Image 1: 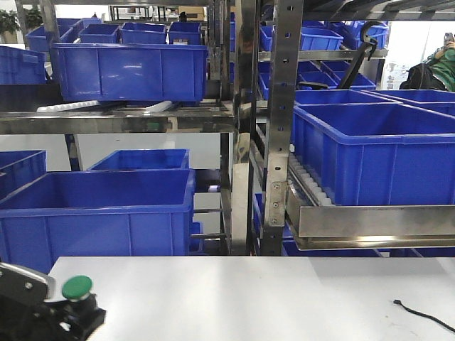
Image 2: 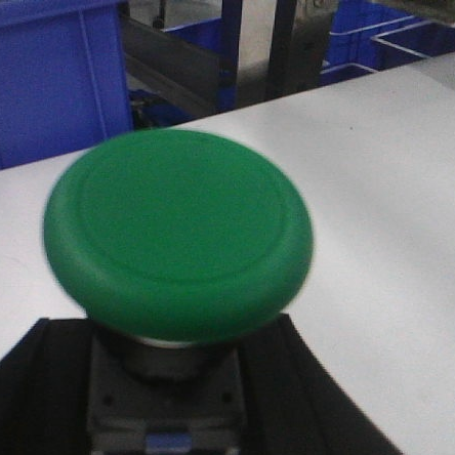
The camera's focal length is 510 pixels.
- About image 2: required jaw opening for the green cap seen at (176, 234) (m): 0.041
